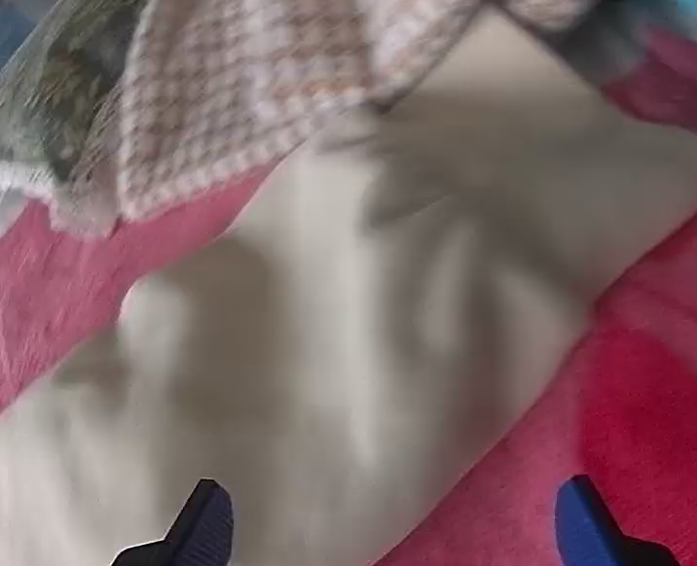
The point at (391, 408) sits 14 cm from the camera.
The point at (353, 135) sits 20 cm from the camera.
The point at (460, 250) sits 15 cm from the camera.
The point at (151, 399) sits 19 cm from the camera.
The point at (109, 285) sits 28 cm from the camera.
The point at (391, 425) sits 14 cm from the camera.
